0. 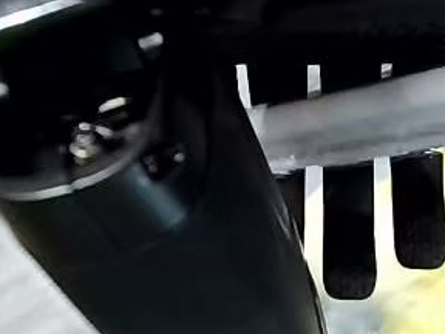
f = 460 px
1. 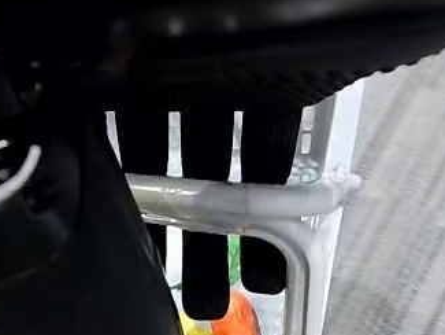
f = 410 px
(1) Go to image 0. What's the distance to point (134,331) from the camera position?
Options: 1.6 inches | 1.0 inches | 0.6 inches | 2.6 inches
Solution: 2.6 inches
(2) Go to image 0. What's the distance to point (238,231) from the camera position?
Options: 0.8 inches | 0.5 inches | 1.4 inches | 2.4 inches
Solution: 2.4 inches
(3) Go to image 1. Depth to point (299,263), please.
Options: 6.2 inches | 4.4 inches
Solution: 4.4 inches
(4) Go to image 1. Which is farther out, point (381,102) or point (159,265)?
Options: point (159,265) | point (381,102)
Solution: point (381,102)
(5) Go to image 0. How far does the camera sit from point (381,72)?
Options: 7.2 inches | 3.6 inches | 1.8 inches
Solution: 3.6 inches
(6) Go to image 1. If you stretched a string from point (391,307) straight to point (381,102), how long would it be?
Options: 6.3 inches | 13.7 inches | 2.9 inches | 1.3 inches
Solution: 13.7 inches
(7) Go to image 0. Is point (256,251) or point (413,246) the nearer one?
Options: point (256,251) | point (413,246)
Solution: point (256,251)
